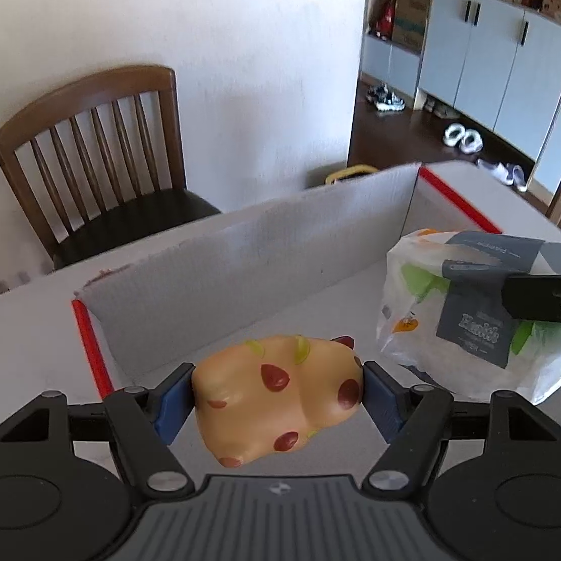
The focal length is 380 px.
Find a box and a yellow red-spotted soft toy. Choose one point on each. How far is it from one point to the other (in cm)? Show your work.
Box: pixel (412, 6), depth ≈ 188.2 cm
Yellow red-spotted soft toy: pixel (264, 395), depth ≈ 12.4 cm
Gap in the image plane ≈ 203.1 cm
Depth gap = 188.2 - 12.4 = 175.8 cm
Total distance = √(gap in the image plane² + depth gap²) = √(203.1² + 175.8²) = 268.6 cm
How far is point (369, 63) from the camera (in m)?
2.52
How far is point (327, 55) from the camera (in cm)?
98.3
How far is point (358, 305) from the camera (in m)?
0.33
